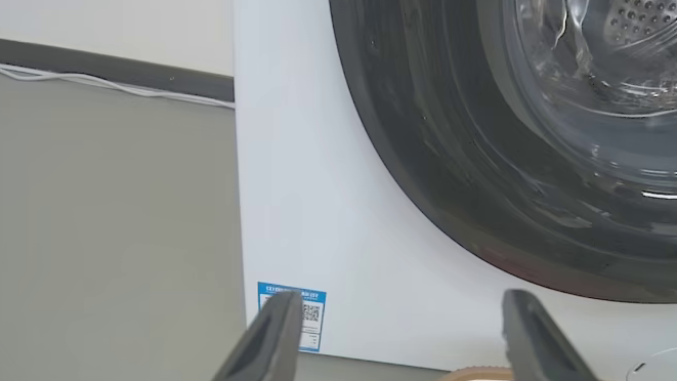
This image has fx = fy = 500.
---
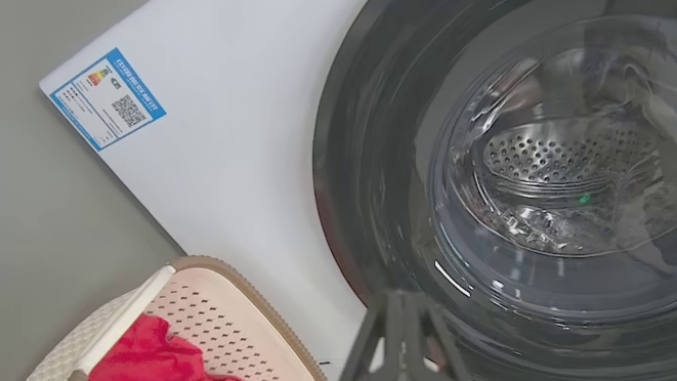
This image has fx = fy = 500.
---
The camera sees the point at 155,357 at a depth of 57cm.
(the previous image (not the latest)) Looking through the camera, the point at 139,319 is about 67cm away.
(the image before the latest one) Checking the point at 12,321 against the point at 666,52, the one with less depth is the point at 666,52.
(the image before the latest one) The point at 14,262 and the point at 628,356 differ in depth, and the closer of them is the point at 628,356.
